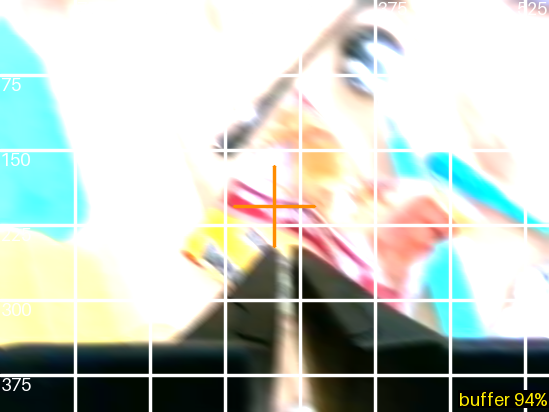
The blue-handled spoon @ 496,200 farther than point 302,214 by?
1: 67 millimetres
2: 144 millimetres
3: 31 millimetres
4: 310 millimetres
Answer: 3
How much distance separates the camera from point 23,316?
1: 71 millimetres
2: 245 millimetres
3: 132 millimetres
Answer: 2
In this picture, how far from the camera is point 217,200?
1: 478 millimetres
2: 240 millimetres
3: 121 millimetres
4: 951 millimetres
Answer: 2
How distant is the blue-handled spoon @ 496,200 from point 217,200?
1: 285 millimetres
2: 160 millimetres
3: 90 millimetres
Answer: 2
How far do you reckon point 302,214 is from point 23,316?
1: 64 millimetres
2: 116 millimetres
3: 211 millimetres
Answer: 3
